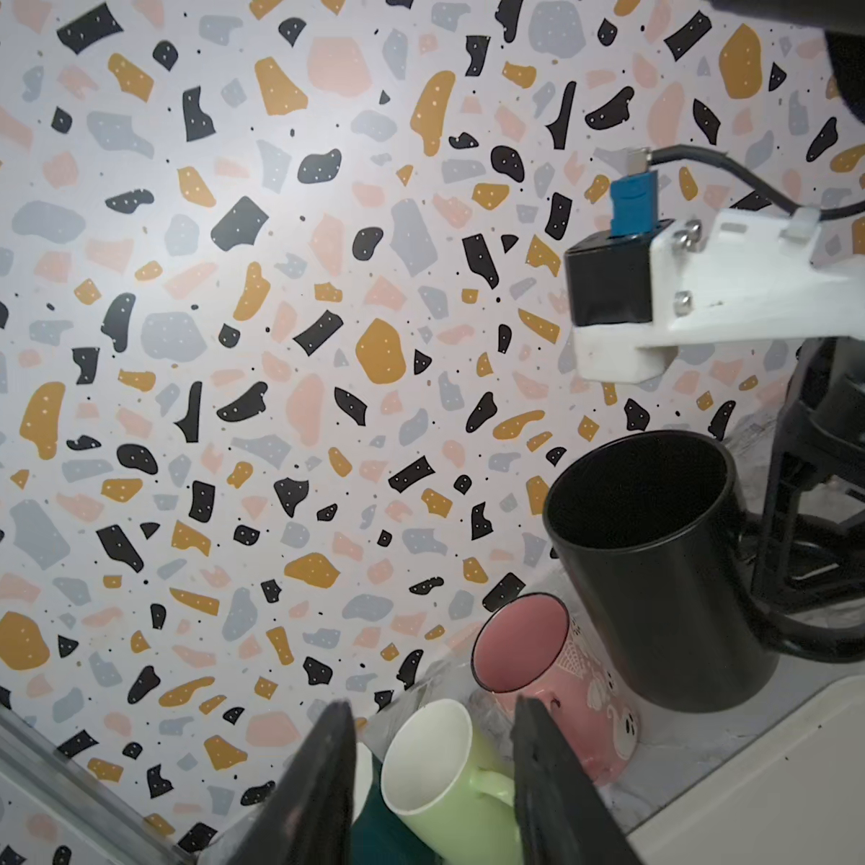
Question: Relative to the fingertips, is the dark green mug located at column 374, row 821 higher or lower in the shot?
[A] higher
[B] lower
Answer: B

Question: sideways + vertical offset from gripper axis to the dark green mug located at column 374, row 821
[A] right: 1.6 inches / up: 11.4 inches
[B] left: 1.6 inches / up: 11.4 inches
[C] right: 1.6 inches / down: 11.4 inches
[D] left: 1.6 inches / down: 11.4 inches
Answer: D

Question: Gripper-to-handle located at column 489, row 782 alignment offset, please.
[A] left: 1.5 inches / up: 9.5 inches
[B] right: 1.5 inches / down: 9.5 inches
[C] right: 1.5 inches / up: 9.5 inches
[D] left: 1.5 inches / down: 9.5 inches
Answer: B

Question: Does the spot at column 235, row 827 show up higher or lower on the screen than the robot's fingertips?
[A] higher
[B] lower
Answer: B

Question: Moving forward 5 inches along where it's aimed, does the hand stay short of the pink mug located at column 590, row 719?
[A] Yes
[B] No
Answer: A

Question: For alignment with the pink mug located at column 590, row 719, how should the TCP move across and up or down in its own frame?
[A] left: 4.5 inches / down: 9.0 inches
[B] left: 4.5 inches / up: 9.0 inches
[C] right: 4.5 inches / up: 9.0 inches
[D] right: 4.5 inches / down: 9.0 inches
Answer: D

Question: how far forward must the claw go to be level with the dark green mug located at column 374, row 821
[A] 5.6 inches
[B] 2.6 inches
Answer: A

